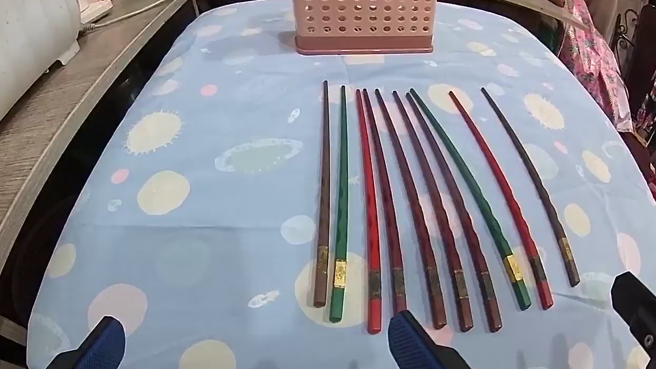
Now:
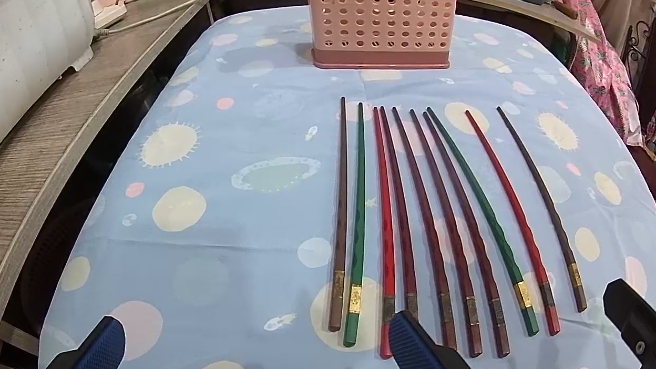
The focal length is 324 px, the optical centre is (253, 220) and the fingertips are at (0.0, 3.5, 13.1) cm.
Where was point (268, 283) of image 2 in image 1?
[252, 261]
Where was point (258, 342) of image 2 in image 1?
[243, 321]
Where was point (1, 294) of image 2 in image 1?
out of view
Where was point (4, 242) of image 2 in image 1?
out of view
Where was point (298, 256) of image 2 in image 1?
[281, 233]
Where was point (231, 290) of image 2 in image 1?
[215, 270]
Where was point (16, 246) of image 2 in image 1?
[3, 232]
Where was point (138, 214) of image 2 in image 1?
[123, 199]
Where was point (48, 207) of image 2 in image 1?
[35, 194]
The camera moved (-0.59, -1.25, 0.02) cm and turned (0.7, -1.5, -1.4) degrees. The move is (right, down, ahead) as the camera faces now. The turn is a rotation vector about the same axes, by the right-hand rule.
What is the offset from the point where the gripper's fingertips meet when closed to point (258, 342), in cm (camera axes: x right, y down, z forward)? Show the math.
In image 1: (243, 321)
Lens distortion: too large to triangulate
Depth by eye: about 19.2 cm
Right of the camera: about 0.3 cm
Down from the camera: about 7.6 cm
From the fingertips = (right, down, depth) - fingertips = (0.3, 7.6, 19.2) - (0.0, 3.5, 13.1) = (0.3, 4.1, 6.1) cm
Between the fingers? no
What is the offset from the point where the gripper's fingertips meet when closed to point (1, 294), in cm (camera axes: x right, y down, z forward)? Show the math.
In image 1: out of view, so can't triangulate
Depth by eye: about 17.8 cm
Right of the camera: about -18.4 cm
Down from the camera: about 5.4 cm
From the fingertips = (right, down, depth) - fingertips = (-18.4, 5.4, 17.8) - (0.0, 3.5, 13.1) = (-18.4, 1.9, 4.7) cm
Between the fingers? no
